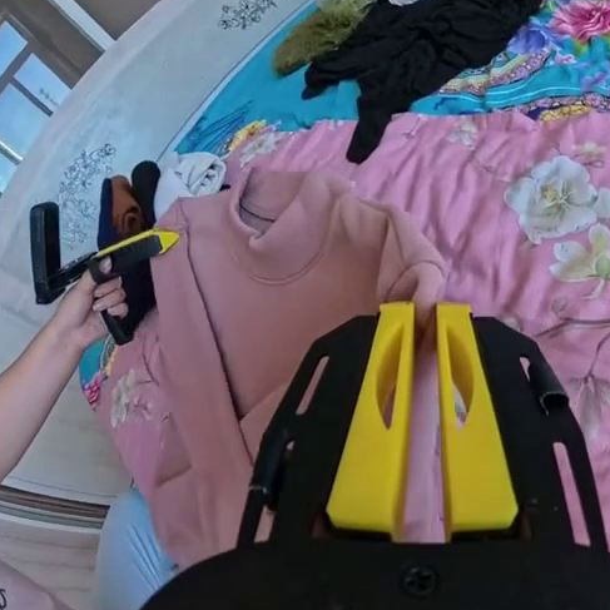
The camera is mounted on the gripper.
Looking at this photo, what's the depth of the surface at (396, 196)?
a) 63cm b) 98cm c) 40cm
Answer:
c
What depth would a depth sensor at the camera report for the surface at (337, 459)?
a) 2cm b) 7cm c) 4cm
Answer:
b
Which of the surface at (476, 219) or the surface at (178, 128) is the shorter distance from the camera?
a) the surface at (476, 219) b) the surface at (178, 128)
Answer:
a
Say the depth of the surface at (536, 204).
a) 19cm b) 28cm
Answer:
b
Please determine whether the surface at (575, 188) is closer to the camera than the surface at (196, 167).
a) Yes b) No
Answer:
a
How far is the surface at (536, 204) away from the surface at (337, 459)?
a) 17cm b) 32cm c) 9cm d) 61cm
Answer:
b
